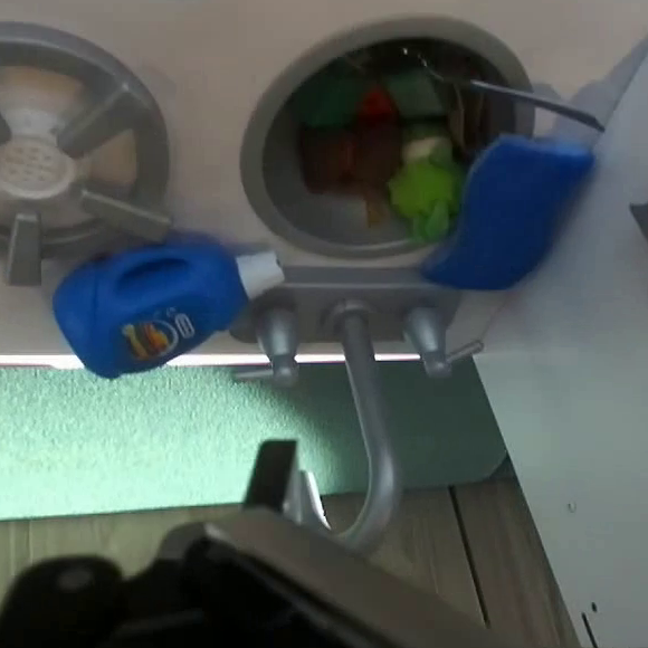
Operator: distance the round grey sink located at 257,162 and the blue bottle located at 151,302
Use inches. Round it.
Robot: 4
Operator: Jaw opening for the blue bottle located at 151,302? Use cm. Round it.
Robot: 6
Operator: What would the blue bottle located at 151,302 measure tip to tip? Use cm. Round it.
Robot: 12
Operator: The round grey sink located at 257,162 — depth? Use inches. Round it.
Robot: 16
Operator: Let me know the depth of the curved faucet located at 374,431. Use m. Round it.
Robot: 0.47
